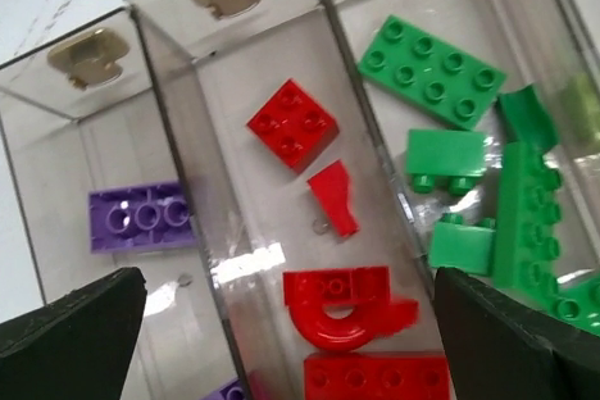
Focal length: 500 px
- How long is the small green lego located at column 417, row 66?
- About 63 mm.
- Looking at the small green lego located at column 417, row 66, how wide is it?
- About 32 mm.
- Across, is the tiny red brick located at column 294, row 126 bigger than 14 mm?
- Yep.
